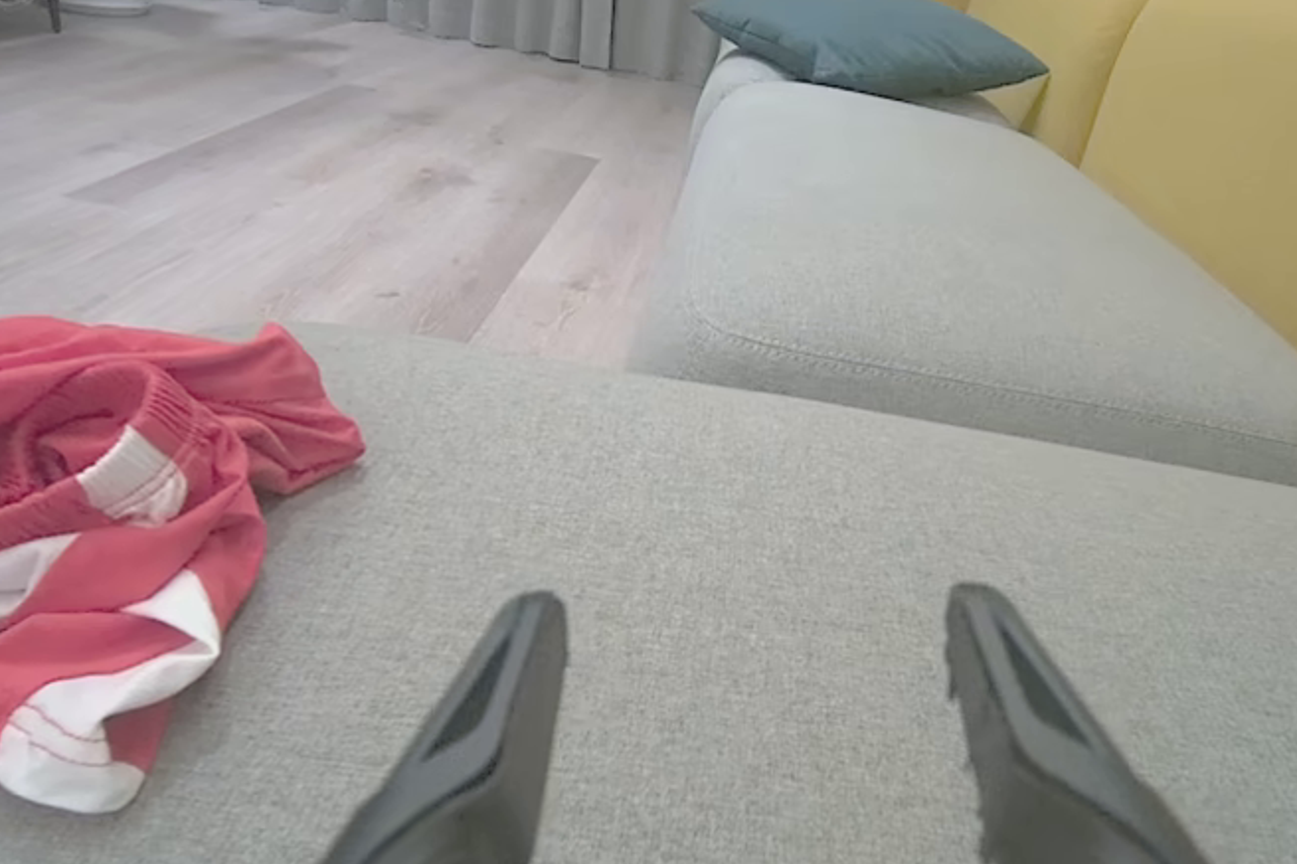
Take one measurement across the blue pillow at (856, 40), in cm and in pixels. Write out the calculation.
True size ≈ 55.1 cm
Edge pixels: (717, 33), (1027, 50)
Apparent size = √((1027 - 717)² + (50 - 33)²) = 310 px
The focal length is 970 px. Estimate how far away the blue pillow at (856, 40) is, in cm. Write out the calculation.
Depth = focal length × true size / apparent size = 970 × 55.1 / 310 = 172.4 cm
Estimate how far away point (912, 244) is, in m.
0.77
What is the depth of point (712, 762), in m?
0.26
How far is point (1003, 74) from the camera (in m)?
1.67
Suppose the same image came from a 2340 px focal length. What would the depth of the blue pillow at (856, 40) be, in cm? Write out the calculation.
Depth = focal length × true size / apparent size = 2340 × 55.1 / 310 = 415.9 cm
